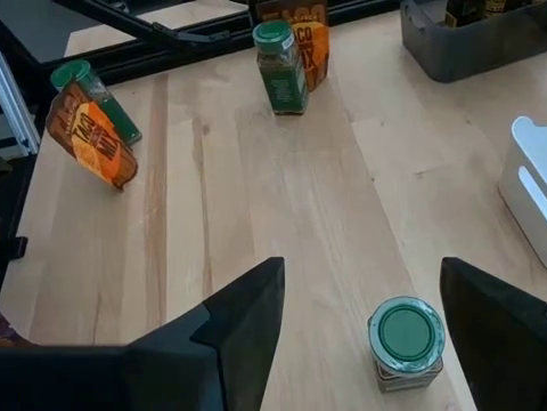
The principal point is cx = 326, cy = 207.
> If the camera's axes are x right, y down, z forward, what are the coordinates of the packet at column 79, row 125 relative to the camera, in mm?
(-266, -87, 391)
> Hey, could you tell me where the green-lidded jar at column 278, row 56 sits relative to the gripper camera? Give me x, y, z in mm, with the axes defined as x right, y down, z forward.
(-54, -165, 405)
